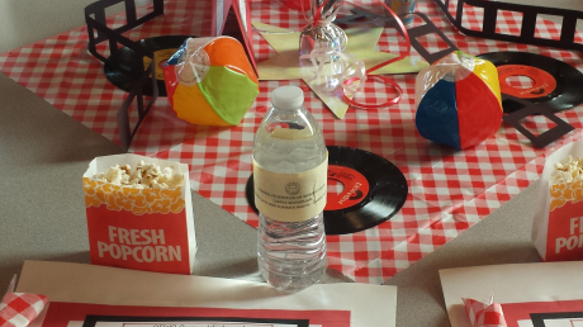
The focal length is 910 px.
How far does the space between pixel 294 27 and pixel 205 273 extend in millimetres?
693

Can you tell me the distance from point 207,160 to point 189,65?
0.14 meters

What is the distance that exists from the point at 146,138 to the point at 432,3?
0.66 metres

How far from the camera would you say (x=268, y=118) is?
1.01 meters

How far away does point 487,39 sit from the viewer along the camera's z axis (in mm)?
1589

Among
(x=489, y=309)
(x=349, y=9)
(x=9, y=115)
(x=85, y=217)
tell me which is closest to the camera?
(x=489, y=309)

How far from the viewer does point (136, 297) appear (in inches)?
40.7

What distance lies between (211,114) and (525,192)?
0.47m

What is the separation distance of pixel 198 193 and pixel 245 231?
11cm

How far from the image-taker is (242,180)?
1.25 m

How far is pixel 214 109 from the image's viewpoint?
52.7 inches

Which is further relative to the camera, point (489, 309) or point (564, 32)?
point (564, 32)

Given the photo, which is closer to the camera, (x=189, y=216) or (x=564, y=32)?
(x=189, y=216)

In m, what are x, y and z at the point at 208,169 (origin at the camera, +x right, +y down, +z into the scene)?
(-0.12, 0.01, 1.28)

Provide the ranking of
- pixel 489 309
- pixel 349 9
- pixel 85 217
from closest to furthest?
pixel 489 309, pixel 85 217, pixel 349 9

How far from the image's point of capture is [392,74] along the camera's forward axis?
4.93ft

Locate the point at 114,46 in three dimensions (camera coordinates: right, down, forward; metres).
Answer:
(-0.29, -0.19, 1.50)

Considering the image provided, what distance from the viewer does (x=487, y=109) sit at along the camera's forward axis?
128 cm

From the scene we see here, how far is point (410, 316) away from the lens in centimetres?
101

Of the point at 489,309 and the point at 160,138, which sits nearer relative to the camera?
the point at 489,309

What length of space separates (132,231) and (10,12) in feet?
2.69

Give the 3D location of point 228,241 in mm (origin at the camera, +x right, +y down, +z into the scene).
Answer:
(-77, 97, 1135)

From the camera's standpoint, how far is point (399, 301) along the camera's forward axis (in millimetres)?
1029
